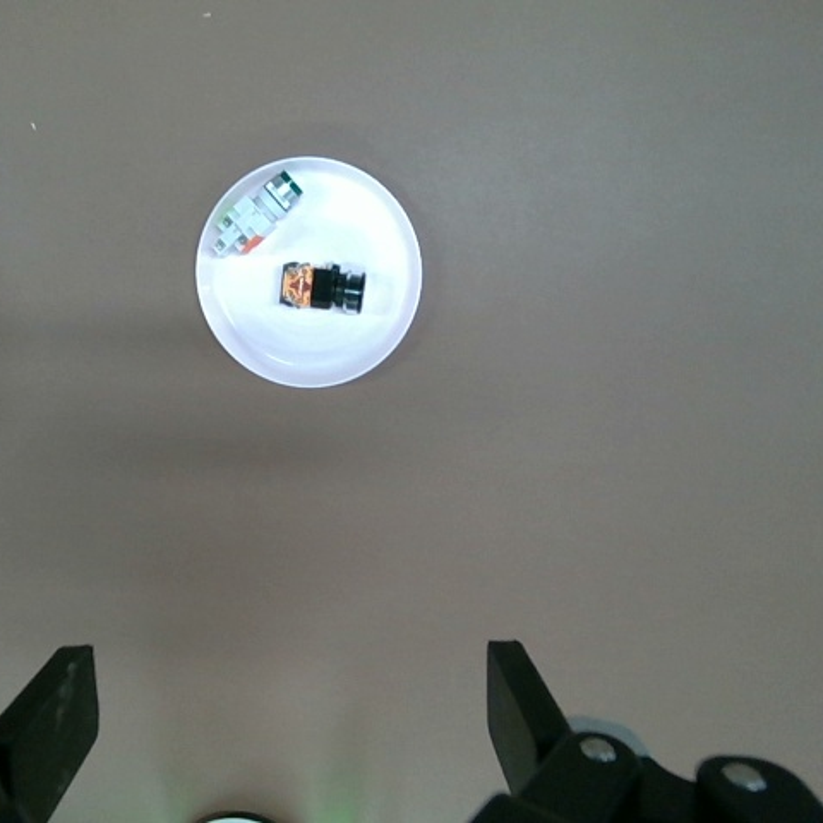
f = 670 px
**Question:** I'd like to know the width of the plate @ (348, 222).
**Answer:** 184 mm

